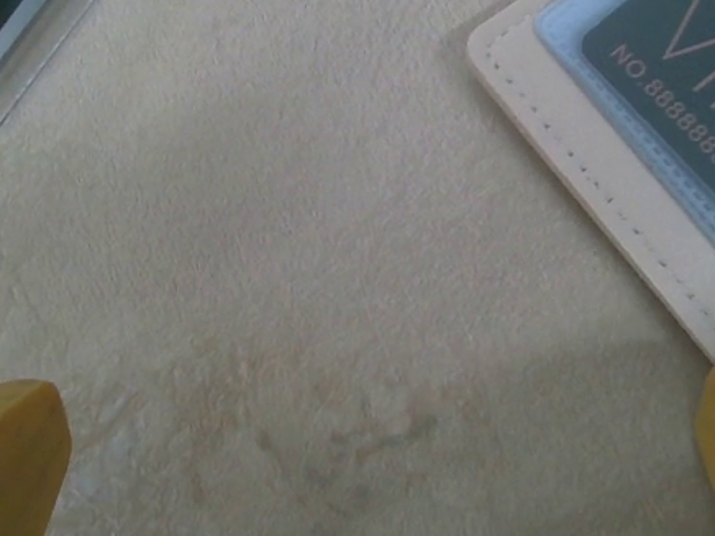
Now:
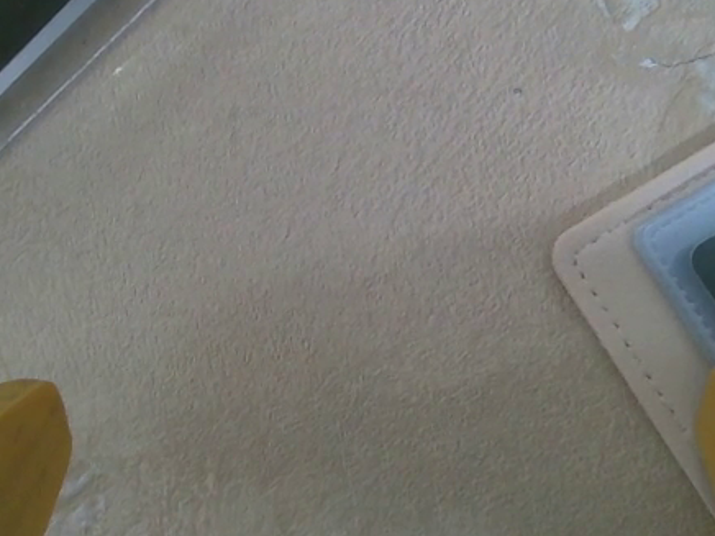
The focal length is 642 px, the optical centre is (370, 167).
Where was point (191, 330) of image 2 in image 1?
[204, 228]
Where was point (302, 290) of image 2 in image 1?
[302, 164]
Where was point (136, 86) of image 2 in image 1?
[126, 26]
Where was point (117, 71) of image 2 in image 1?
[107, 18]
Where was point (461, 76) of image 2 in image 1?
out of view
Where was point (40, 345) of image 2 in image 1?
[64, 280]
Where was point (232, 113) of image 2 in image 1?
[214, 27]
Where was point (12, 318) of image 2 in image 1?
[35, 263]
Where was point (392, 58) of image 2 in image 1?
out of view
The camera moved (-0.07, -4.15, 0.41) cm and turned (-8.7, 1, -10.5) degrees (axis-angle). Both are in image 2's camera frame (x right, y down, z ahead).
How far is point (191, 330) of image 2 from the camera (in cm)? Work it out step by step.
Same point in image 1: (204, 228)
Lens distortion: small
Corrected for the turn = (204, 228) rotated by (8.7, -1, 10.5) degrees = (192, 98)
Disparity in y = 98 - 330 = -232 px
Pixels from centre = 98 - 167 = -69 px
Depth = (focal length · move down - pixels from centre · move ahead) / disparity = (642 · (-4.15) - (-69) · 0.41) / (-232) = (-2664.3 - (-28.29)) / (-232) = -2636.01 / (-232) = 11.4 cm
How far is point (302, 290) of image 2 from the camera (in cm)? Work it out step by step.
Same point in image 1: (302, 164)
Lens distortion: small
Corrected for the turn = (302, 164) rotated by (8.7, -1, 10.5) degrees = (300, 52)
Disparity in y = 52 - 290 = -238 px
Pixels from centre = 52 - 167 = -115 px
Depth = (focal length · move down - pixels from centre · move ahead) / disparity = (642 · (-4.15) - (-115) · 0.41) / (-238) = (-2664.3 - (-47.15)) / (-238) = -2617.15 / (-238) = 11.0 cm
